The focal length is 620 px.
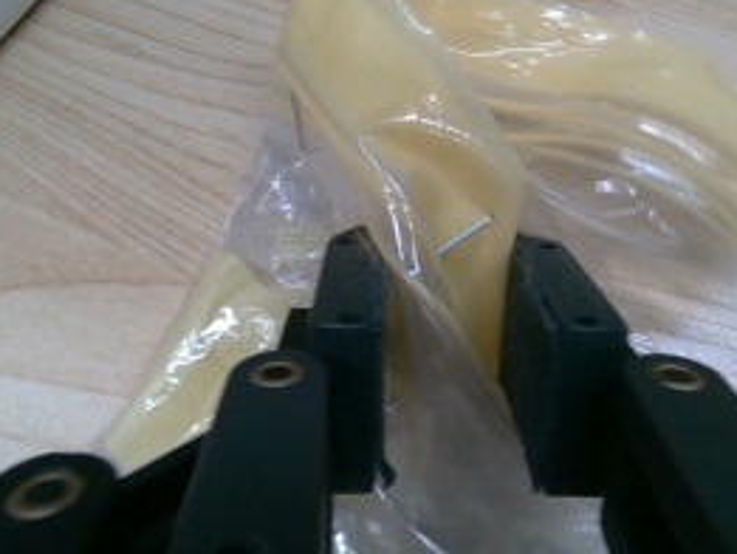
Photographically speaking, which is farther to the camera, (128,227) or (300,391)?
(128,227)

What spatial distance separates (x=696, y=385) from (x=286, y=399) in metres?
0.05

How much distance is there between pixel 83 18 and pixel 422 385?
0.11m

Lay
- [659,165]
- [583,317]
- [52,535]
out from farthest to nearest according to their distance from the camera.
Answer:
[659,165]
[583,317]
[52,535]

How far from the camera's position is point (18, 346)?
0.11 metres

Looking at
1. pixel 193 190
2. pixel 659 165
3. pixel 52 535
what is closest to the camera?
pixel 52 535

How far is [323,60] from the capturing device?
0.361 ft

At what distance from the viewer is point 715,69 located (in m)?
0.12

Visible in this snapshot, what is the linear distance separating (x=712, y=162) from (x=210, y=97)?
9.8cm

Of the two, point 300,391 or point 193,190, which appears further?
point 193,190

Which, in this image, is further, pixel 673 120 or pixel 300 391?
pixel 673 120

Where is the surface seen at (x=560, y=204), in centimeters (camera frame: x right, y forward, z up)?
(3.3, 10.5, 1.2)

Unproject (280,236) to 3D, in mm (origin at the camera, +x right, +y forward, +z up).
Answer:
(-14, 103, 7)

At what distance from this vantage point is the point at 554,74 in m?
0.11

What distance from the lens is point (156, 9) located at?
138mm

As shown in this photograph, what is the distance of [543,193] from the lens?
0.11m

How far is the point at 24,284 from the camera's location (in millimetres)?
118

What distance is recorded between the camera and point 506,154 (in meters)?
0.10

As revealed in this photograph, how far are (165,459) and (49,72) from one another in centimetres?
10.3

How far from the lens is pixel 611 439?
2.90 inches

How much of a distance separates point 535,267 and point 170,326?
0.06 meters

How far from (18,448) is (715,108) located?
137mm

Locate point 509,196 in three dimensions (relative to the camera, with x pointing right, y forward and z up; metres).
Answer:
(0.023, 0.098, 0.013)
